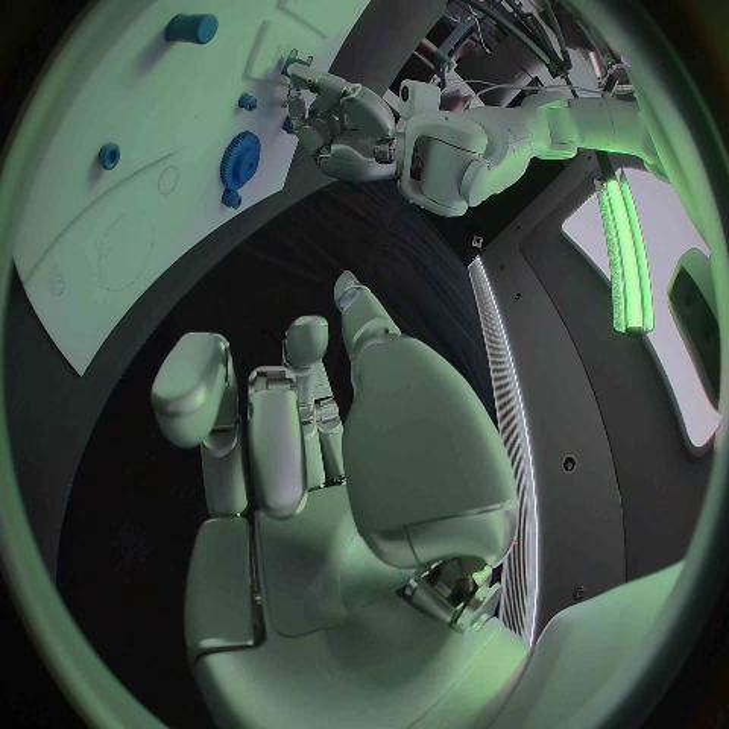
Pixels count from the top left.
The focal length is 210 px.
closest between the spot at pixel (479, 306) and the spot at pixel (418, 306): spot at pixel (418, 306)
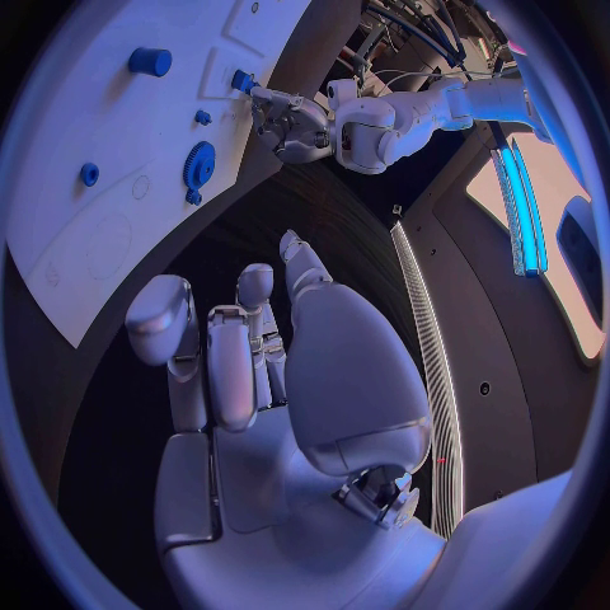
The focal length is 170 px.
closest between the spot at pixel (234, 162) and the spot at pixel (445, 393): spot at pixel (234, 162)
